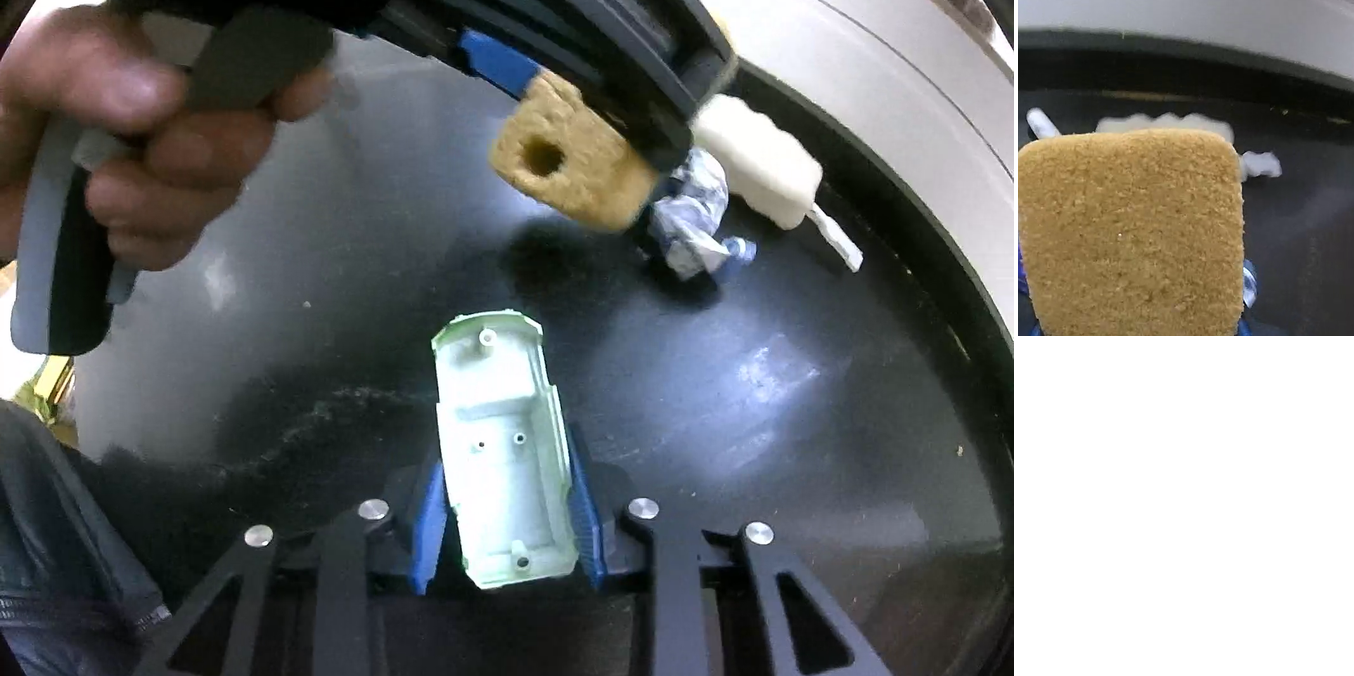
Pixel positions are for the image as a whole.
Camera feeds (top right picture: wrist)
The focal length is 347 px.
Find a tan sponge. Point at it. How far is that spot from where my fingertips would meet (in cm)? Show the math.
Where the fingertips would meet: at (1137, 300), depth ≈ 13.1 cm
Tan sponge: at (1130, 273), depth ≈ 9.2 cm
Ahead = object depth - fingertip depth = 9.2 - 13.1 = -3.9 cm
Right of the fingertips ≈ -0.2 cm
Down from the fingertips ≈ -1.8 cm
Straight-line distance = sqrt(ahead^2 + right^2 + down^2) = sqrt((-3.9)^2 + (-0.2)^2 + (-1.8)^2) = 4.3 cm
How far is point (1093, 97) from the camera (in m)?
0.22
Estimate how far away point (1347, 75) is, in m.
0.25
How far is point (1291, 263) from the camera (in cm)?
20.1
